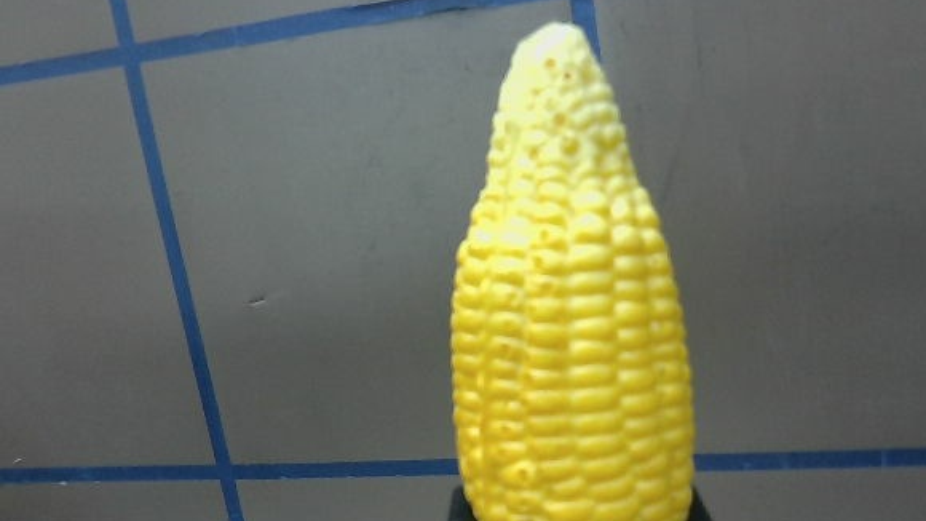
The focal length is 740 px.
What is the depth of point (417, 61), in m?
0.358
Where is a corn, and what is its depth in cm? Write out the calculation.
Pixel: (569, 358)
Edge pixels: (452, 344), (683, 329)
Span in pixels = sqrt((683 - 452)^2 + (344 - 329)^2) = 231 px
Real span ≈ 4.1 cm
Distance = focal length * real span / span in pixels = 740 * 4.1 / 231 = 13.1 cm
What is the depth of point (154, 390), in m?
0.432
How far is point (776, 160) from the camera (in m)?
0.336
